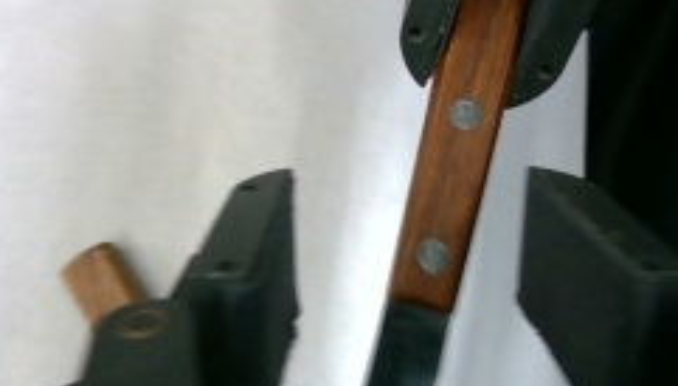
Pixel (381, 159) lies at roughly 7 inches from the camera.
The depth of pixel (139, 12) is 8 inches.
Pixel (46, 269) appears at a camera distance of 7 inches.
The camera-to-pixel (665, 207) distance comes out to 8 inches.
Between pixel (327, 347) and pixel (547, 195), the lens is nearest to pixel (547, 195).
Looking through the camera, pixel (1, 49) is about 8 inches away.
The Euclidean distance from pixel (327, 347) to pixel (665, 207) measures 5 inches.
